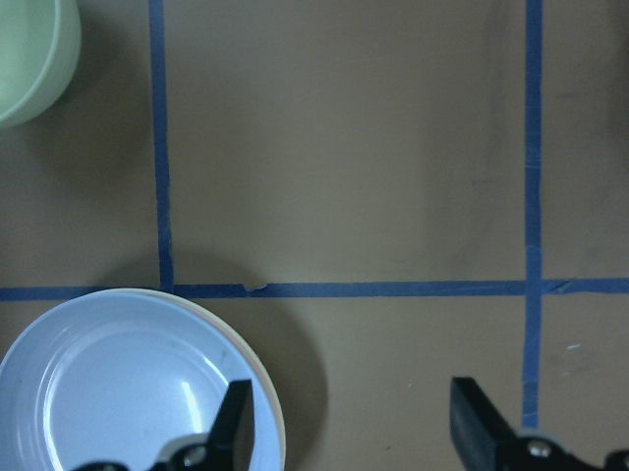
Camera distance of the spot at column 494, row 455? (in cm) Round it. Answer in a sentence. The spot at column 494, row 455 has a depth from the camera of 11 cm.
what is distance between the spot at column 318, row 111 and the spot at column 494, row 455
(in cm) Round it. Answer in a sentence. The estimated distance from the spot at column 494, row 455 to the spot at column 318, row 111 is 23 cm.
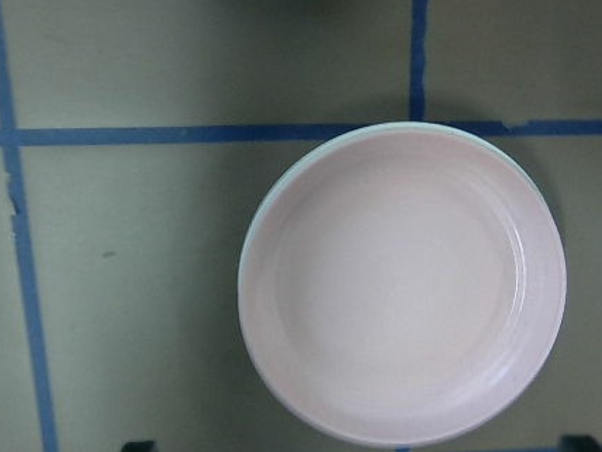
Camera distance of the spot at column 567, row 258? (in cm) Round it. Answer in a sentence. The spot at column 567, row 258 has a depth from the camera of 44 cm.
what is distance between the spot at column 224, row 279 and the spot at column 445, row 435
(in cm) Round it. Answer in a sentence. The estimated distance from the spot at column 445, row 435 to the spot at column 224, row 279 is 17 cm.
